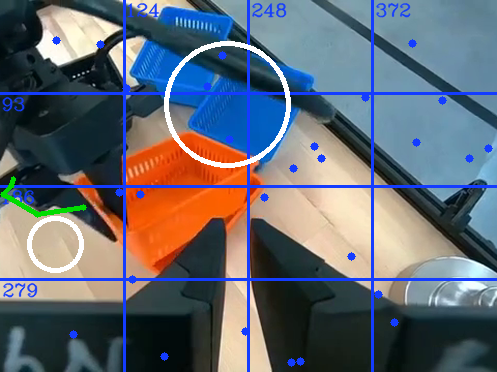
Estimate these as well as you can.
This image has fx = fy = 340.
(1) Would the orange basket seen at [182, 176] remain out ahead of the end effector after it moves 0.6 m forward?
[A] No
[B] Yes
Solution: [A]
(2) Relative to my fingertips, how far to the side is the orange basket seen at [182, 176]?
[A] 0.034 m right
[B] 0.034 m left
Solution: [B]
